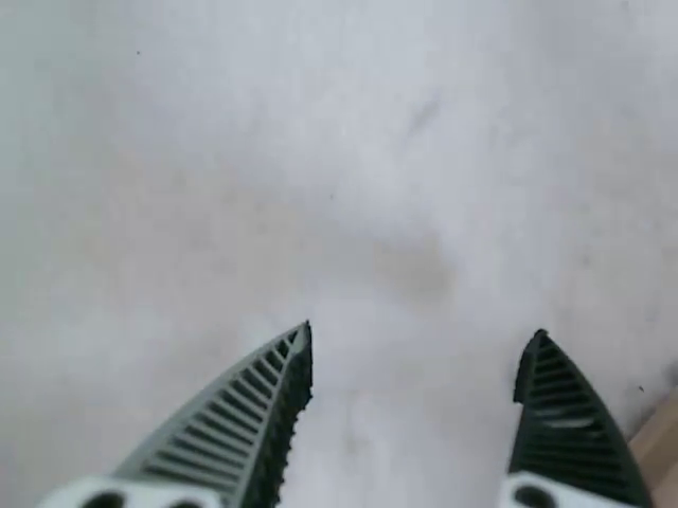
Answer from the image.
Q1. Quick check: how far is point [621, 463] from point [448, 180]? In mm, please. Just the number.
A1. 87

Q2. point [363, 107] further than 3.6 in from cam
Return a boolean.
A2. true

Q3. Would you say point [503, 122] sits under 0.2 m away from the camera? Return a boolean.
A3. true

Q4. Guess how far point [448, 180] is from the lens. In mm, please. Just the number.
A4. 145

